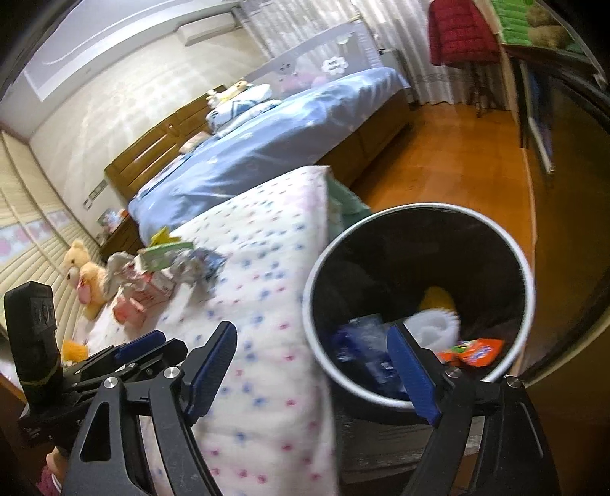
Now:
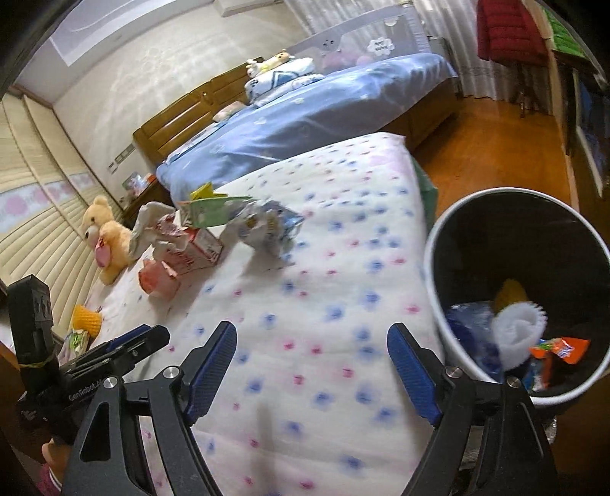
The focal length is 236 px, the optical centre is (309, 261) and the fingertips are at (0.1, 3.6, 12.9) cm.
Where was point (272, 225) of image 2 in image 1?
[198, 268]
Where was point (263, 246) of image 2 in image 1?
[197, 283]
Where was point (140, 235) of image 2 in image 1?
[111, 279]
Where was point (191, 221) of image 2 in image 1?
[148, 265]
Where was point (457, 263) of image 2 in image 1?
[365, 280]
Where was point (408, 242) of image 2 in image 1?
[293, 272]
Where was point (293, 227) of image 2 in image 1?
[218, 266]
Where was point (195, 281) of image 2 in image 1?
[155, 313]
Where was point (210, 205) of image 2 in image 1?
[158, 253]
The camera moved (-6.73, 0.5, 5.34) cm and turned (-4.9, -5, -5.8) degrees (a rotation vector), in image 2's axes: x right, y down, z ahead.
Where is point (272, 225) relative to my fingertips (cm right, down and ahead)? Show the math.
Same point in image 1: (198, 268)
Lens distortion: too large to triangulate
Depth by eye ≈ 17.9 cm
Right of the camera = (x - centre x) * depth / focal length = (272 - 309) * 17.9 / 236 = -2.8 cm
Down from the camera = (y - centre y) * depth / focal length = (225 - 261) * 17.9 / 236 = -2.7 cm
Offset = (right, down, depth) - fingertips = (-2.8, -2.7, 17.9) - (0.1, 3.6, 12.9) = (-2.9, -6.3, 5.0) cm
Would the fingertips close on that exact spot? no
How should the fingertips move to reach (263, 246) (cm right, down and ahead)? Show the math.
Same point in image 1: (197, 283)
Lens distortion: too large to triangulate
Depth by eye ≈ 20.6 cm
Right of the camera = (x - centre x) * depth / focal length = (263 - 309) * 20.6 / 236 = -4.0 cm
Down from the camera = (y - centre y) * depth / focal length = (246 - 261) * 20.6 / 236 = -1.3 cm
Offset = (right, down, depth) - fingertips = (-4.0, -1.3, 20.6) - (0.1, 3.6, 12.9) = (-4.1, -4.9, 7.7) cm
Would the fingertips close on that exact spot? no
